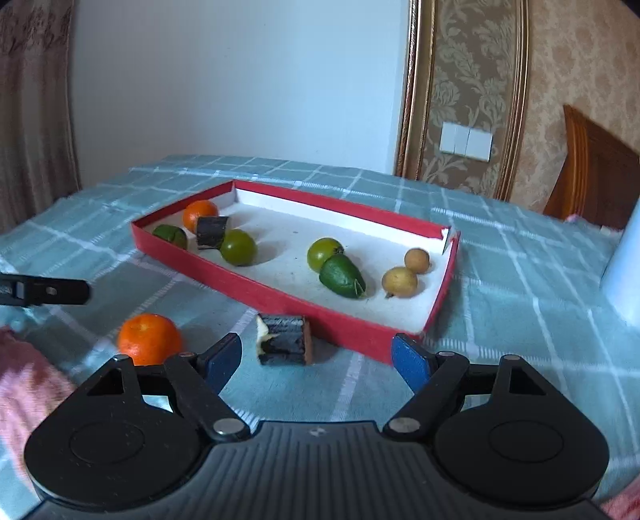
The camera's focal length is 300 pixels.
Q1. Tell me the distance from the viewpoint to the orange located at (149, 337). Report lengths in centimeters.
A1. Measured from the camera, the orange located at (149, 337) is 15.7 centimetres away.

Q2. Could you check if the checked cloth located at (520, 280) is closer to the camera than 60 centimetres?
A2. Yes

Q3. Need the farther of the spot at (310, 25) and the red box located at (280, 297) from the camera.
A3. For the spot at (310, 25) versus the red box located at (280, 297), the deeper object is the spot at (310, 25).

Q4. Can you see whether the dark chunk located at (285, 339) or the green fruit located at (342, 276) is farther from the camera?
A4. Comparing the dark chunk located at (285, 339) with the green fruit located at (342, 276), the object at greater depth is the green fruit.

Q5. how far is the red box located at (280, 297) from the orange located at (149, 337) in real life
Report lengths in centimeters.
A5. The orange located at (149, 337) and the red box located at (280, 297) sit about 9.2 centimetres from each other.

Q6. How far off is the wall switch located at (463, 138) from whoever took this picture (centimeters)?
A6. Along the camera's viewing axis, the wall switch located at (463, 138) is 73.9 centimetres out.

Q7. Depth estimate for the green tomato located at (323, 253), please. Report lengths in centimeters.
A7. Along the camera's viewing axis, the green tomato located at (323, 253) is 26.1 centimetres out.

Q8. From this vantage point, how far off is the spot at (453, 205) (centimeters)?
A8. The camera's distance to the spot at (453, 205) comes out to 49.5 centimetres.

